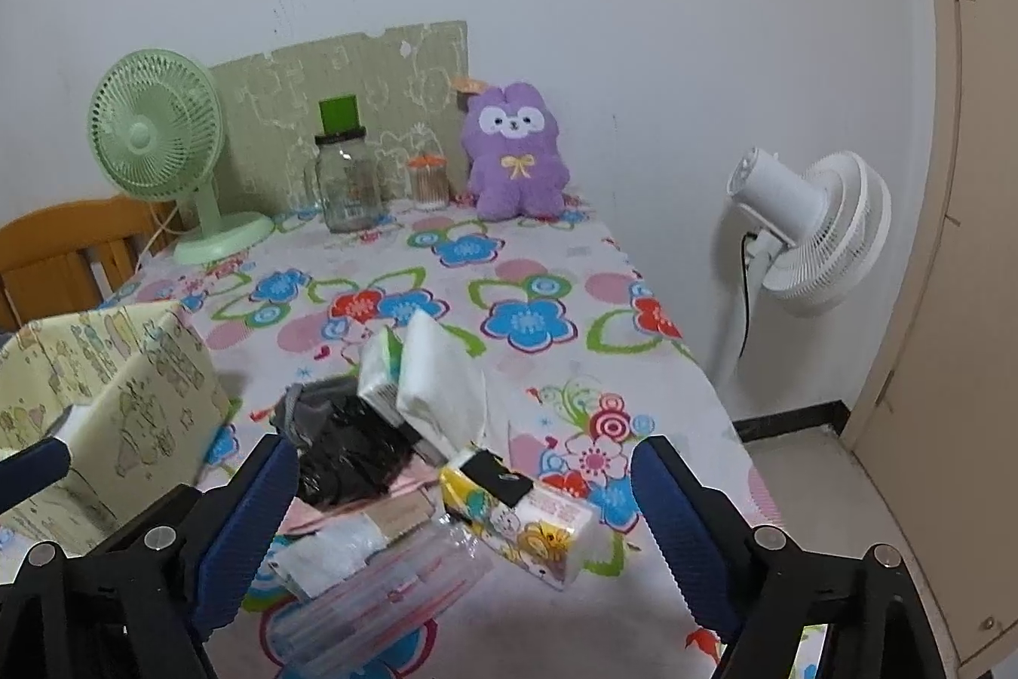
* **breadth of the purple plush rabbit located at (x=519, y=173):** 121 mm.
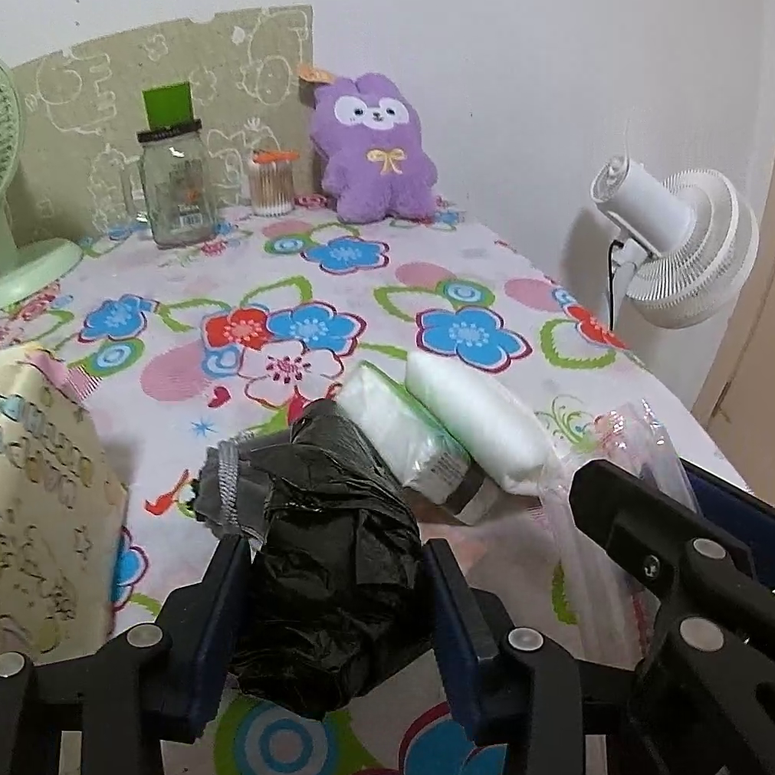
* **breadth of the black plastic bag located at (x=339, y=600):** 40 mm.
